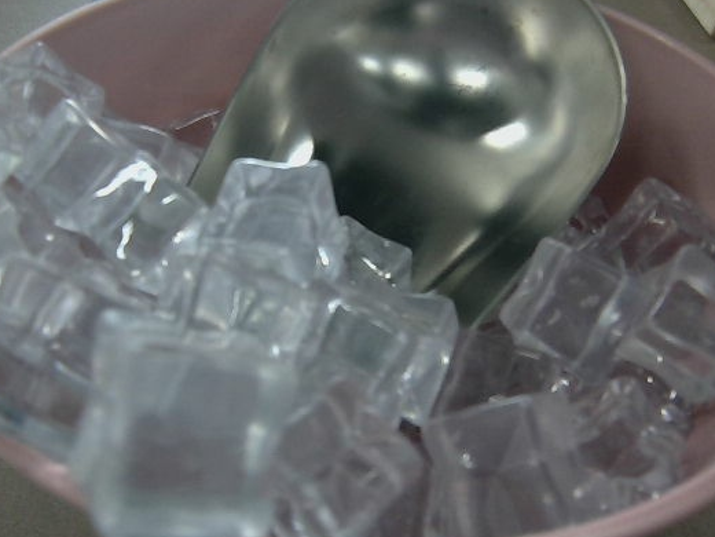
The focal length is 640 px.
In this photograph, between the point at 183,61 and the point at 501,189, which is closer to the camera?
the point at 501,189

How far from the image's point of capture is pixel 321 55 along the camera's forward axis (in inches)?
7.37

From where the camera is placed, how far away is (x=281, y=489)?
90 millimetres

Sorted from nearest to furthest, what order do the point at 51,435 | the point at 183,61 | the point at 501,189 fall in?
the point at 51,435 < the point at 501,189 < the point at 183,61

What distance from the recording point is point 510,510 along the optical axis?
0.109 meters

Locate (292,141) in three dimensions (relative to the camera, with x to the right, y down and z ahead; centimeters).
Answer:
(-1.9, -3.7, 18.6)

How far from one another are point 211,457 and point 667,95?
16.7cm

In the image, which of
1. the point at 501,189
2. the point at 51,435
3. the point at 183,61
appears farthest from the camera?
the point at 183,61

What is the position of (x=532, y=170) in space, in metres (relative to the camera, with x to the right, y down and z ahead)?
(0.048, -0.027, 0.178)

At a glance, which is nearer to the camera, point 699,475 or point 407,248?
point 699,475

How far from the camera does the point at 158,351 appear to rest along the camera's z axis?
85 millimetres

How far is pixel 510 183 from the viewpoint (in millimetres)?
177

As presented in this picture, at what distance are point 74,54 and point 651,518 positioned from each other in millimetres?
182

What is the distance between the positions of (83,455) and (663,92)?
179 mm

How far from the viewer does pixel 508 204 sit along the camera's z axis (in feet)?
0.580

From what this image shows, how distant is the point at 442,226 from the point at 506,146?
1.12 inches

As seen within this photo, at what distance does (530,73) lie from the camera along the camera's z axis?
0.182m

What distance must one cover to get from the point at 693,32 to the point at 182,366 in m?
0.377

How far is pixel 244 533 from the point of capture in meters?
0.079

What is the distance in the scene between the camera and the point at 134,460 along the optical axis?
0.078m

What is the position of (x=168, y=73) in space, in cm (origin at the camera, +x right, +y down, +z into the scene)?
(-6.3, -6.5, 21.1)

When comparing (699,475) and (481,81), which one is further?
(481,81)
